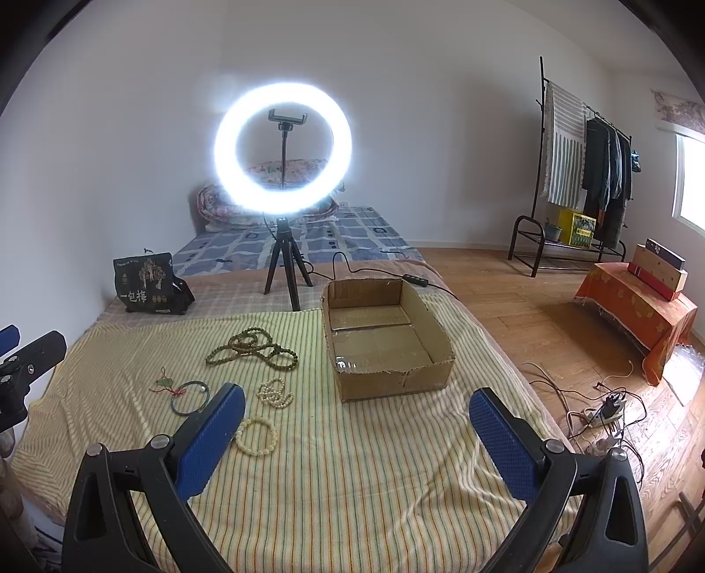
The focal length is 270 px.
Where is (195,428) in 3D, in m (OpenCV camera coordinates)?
(-0.051, 0.039, 0.069)

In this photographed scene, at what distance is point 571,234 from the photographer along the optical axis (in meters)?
1.546

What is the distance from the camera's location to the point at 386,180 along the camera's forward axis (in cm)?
171.8

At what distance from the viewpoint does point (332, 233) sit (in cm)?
114.5

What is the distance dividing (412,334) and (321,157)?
4.924 feet

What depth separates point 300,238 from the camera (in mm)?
1087

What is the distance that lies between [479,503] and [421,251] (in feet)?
6.060

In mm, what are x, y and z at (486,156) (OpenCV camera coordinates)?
(1001, -1144, 1657)

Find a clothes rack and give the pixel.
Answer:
(581, 176)

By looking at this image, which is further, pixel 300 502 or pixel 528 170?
pixel 528 170

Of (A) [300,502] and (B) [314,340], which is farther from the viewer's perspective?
(B) [314,340]

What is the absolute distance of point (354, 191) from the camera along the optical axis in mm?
1734

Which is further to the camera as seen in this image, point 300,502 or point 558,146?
point 558,146

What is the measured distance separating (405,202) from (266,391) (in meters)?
1.760

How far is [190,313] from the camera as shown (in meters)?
0.554

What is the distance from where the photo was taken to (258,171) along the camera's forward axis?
3.735ft

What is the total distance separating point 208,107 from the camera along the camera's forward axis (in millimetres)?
1104

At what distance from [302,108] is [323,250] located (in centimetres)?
58.0

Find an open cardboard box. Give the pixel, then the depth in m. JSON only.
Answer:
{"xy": [387, 339], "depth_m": 0.478}
